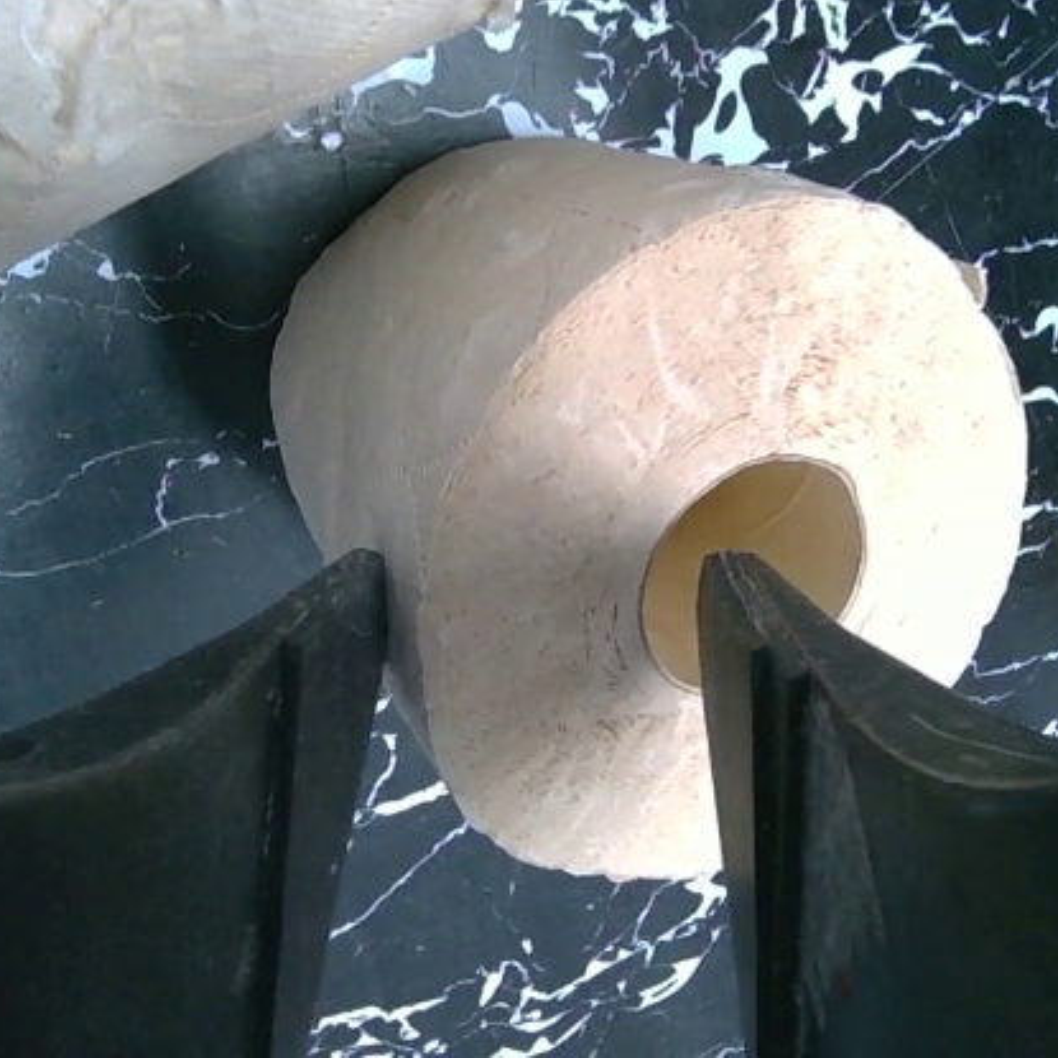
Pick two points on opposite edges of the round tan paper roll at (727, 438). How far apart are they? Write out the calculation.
Real size ≈ 9.4 cm
Edges: (390, 607), (980, 312)
Size in pixels = √((980 - 390)² + (607 - 312)²) = 660 px
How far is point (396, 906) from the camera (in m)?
0.281
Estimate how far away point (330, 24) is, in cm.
12.3
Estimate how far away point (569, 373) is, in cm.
12.5
